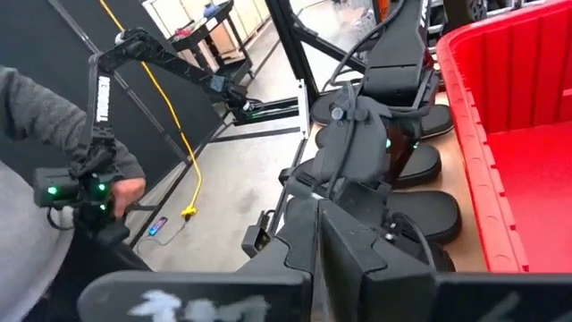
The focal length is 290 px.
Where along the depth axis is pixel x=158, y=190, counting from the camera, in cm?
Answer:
238.1 cm
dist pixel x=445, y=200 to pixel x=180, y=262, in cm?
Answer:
161.5 cm
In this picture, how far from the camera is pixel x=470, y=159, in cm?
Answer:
25.4 cm
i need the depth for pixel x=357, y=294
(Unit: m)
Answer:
0.063 m
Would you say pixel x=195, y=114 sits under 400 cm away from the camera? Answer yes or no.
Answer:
yes
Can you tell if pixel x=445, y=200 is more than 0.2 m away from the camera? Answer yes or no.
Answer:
yes
